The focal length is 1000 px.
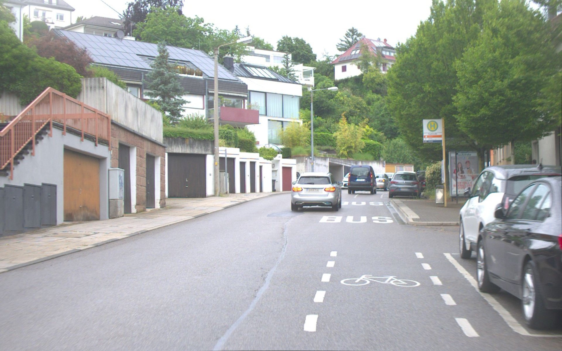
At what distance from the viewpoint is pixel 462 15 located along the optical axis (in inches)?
1533

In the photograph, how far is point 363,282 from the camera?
13.3 metres

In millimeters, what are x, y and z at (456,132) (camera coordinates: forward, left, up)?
(42409, -7499, 1660)

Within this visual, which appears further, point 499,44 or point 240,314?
point 499,44

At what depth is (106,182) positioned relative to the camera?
31.1 m

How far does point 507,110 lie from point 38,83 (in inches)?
578

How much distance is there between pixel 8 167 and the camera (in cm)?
2220

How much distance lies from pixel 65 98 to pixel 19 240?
6073 millimetres

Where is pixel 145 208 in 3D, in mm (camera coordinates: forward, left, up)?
(35521, 4717, -1308)

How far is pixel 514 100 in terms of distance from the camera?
30.6 meters

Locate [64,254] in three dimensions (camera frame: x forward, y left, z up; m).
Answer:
(18.32, 3.92, -1.50)

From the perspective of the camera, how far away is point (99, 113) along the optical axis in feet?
97.5

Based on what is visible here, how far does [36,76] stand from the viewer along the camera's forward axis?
3179cm

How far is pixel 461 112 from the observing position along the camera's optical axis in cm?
3707

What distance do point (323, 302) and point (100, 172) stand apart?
66.2 ft

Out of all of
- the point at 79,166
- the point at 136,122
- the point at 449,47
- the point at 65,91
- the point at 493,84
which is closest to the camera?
the point at 65,91

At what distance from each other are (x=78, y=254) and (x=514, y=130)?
16.7 metres

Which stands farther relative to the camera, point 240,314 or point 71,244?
point 71,244

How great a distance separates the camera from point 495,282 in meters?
11.9

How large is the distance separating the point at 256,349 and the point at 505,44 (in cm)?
2471

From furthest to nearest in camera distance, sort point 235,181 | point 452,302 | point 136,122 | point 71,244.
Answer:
point 235,181, point 136,122, point 71,244, point 452,302

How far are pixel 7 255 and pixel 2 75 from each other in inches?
609
